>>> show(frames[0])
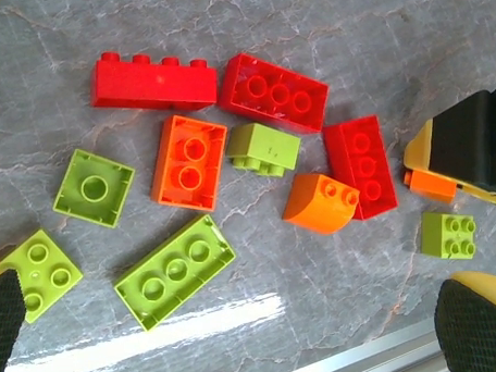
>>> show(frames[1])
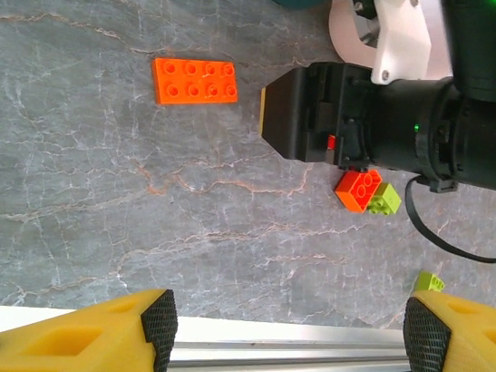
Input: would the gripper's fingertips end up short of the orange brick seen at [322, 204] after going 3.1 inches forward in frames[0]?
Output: yes
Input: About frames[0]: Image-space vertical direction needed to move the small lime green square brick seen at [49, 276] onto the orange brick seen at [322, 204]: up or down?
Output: up
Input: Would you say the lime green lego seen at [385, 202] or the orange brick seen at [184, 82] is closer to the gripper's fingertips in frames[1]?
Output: the orange brick
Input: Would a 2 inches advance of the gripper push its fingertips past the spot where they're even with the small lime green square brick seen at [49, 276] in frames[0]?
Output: no
